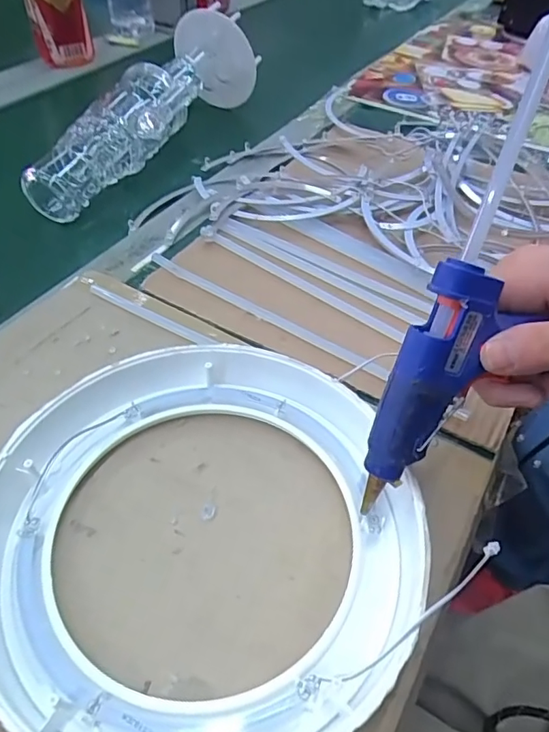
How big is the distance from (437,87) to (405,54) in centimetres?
12.9

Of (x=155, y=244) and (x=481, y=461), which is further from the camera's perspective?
(x=155, y=244)

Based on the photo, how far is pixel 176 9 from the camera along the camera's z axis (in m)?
0.810

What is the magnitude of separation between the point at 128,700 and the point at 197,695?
3.0 centimetres

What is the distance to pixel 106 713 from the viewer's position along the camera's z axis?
0.695 feet

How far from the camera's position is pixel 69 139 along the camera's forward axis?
466 millimetres

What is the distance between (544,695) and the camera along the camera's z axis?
32.9cm

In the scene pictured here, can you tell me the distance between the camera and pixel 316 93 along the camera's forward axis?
1225 mm

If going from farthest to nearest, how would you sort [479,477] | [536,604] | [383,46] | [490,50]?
1. [383,46]
2. [490,50]
3. [536,604]
4. [479,477]

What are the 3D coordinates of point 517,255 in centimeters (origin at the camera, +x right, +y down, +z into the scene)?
(11.2, -5.1, 23.8)

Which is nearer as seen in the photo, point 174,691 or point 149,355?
point 174,691

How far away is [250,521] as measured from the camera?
0.931 ft

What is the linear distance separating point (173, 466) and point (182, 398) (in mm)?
43

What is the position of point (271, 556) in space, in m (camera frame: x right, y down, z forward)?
(-0.002, 0.100, 0.270)

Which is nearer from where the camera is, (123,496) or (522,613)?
(123,496)

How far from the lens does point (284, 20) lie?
1072mm

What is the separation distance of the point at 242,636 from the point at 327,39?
1194 mm

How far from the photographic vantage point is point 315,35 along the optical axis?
1.114m

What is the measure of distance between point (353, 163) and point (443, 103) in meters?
0.217

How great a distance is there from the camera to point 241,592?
0.258 metres

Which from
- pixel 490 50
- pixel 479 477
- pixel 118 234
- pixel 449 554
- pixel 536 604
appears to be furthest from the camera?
pixel 490 50

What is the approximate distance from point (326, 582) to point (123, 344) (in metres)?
0.210

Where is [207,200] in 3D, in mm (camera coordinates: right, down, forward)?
(-62, -153, 481)
